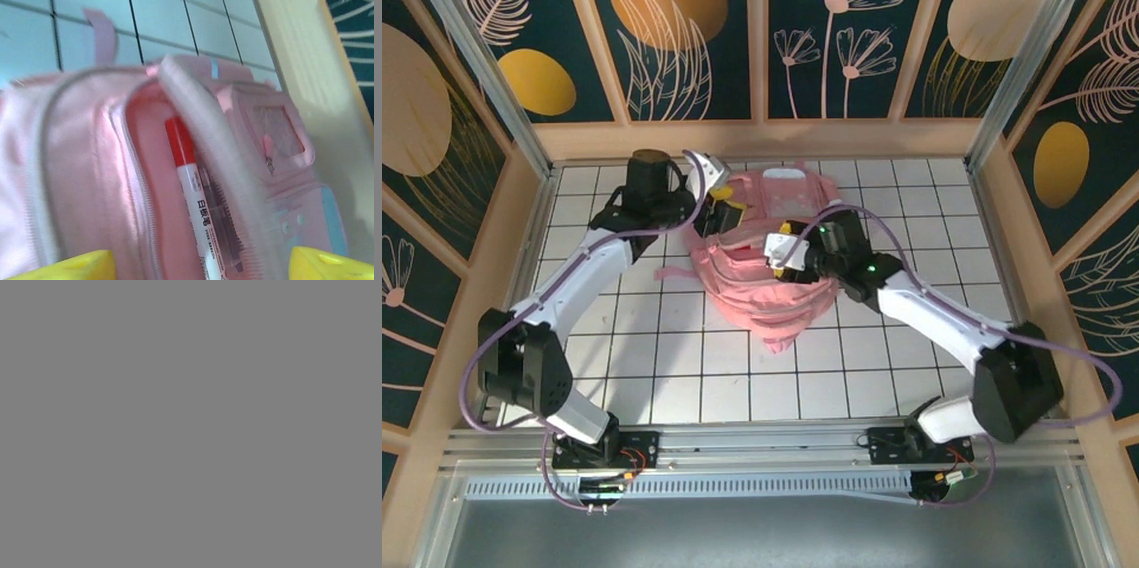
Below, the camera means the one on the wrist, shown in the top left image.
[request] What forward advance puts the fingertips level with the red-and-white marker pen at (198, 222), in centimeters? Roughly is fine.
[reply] Looks like 9 centimeters.
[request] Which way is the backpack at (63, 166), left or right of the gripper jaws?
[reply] That's left.
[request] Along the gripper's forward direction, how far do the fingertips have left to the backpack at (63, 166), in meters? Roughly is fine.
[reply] 0.06 meters more.
